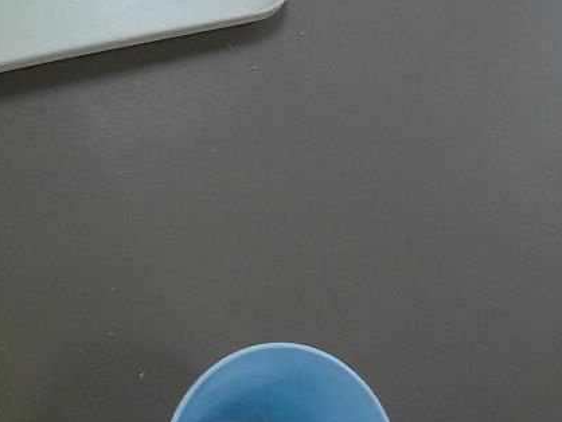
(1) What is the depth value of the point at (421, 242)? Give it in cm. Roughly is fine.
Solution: approximately 33cm
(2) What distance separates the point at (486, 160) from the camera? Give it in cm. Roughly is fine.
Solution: approximately 37cm
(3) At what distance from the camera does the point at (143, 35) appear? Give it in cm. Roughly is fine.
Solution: approximately 33cm
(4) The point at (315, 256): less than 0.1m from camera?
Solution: no
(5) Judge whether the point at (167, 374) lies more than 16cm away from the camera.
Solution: yes
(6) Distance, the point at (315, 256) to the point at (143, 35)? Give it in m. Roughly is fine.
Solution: approximately 0.15m
